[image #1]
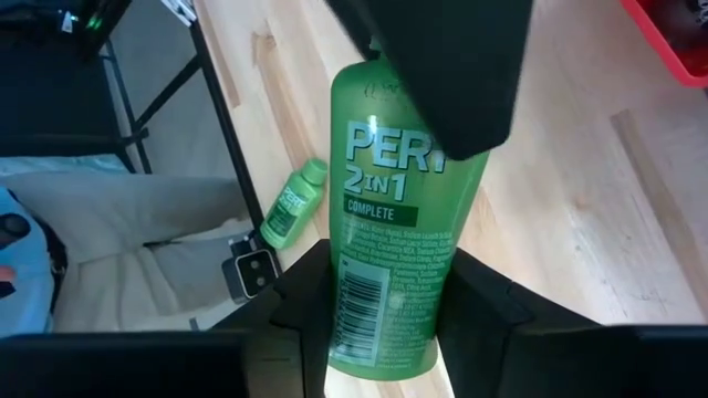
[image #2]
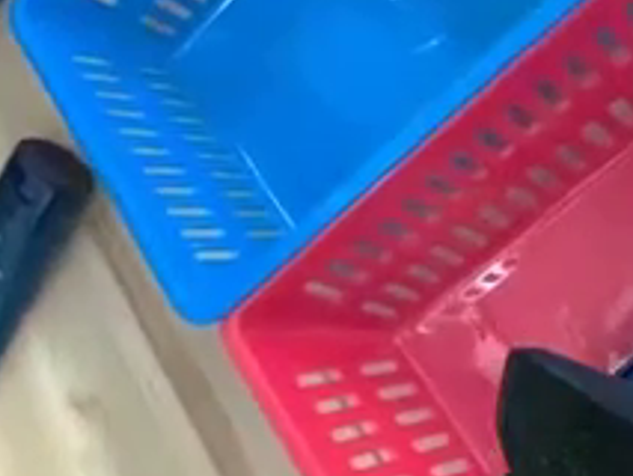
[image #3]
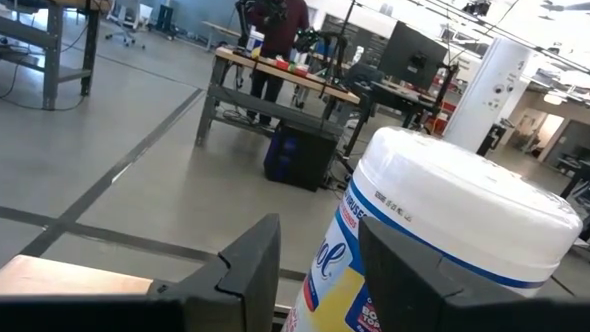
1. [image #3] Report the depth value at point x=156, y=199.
200.4 cm
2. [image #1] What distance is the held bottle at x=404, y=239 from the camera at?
7.6 cm
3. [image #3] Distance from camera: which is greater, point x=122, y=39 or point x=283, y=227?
point x=122, y=39
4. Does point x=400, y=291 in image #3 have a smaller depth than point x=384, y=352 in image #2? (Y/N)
Y
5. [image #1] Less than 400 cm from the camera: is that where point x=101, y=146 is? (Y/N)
Y
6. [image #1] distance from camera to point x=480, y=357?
6.9 cm
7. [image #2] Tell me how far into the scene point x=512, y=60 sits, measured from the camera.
19.2 cm
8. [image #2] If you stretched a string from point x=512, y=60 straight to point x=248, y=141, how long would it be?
10.6 cm
